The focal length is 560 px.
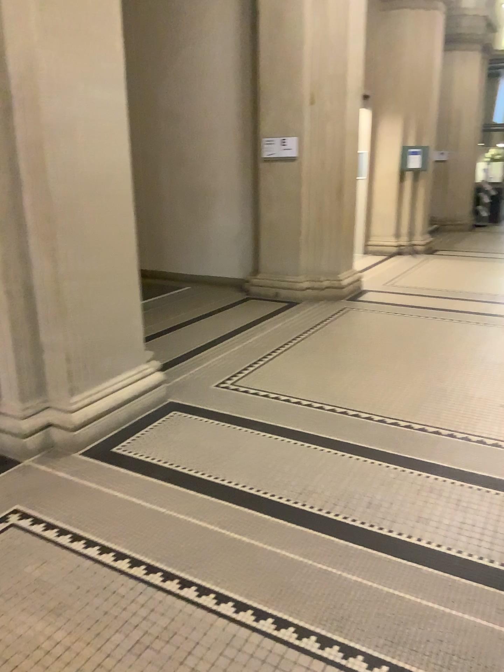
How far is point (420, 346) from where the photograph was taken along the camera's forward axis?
15.5 ft

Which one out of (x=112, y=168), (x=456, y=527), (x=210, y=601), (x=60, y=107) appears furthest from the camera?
(x=112, y=168)

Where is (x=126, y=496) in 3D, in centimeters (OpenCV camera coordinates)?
(-59, 79, 264)

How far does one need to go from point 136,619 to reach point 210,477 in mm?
946

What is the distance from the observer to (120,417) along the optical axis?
3.38 meters

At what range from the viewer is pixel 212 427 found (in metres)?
3.36

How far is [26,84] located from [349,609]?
2.71 meters

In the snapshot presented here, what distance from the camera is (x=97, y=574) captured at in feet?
7.00

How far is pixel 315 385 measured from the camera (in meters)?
3.97

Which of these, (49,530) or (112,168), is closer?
(49,530)

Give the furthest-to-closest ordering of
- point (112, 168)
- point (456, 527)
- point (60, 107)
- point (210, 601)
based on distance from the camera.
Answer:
1. point (112, 168)
2. point (60, 107)
3. point (456, 527)
4. point (210, 601)

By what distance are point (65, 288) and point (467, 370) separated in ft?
9.58

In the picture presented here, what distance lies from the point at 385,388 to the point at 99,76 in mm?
2654

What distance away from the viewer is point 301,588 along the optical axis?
80.9 inches

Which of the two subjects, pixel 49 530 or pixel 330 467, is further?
pixel 330 467

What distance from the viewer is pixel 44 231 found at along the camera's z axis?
115 inches

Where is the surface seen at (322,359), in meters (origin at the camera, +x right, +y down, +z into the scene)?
(0.58, 0.25, 4.48)

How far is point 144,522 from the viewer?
245 cm

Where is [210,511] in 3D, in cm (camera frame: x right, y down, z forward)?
(-19, 83, 253)

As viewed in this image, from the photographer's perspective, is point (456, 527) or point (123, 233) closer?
point (456, 527)

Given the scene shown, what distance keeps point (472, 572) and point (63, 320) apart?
2.34 m

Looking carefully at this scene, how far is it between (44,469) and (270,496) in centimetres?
117

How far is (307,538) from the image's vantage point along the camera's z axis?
2.35 m
